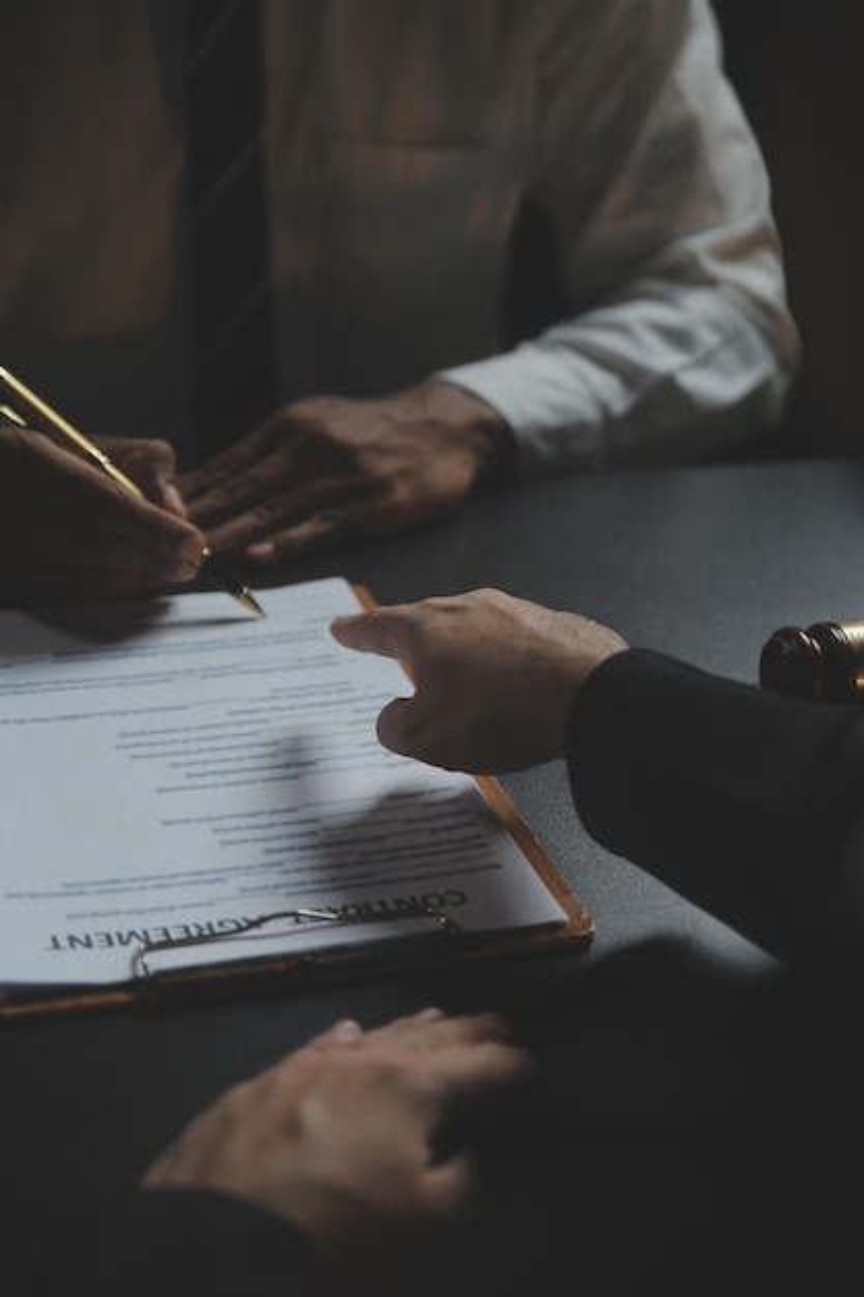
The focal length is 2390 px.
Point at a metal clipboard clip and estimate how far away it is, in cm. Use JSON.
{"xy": [282, 943], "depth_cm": 85.3}
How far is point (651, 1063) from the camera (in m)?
0.788
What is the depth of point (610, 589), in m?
1.210
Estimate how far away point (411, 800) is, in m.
0.957
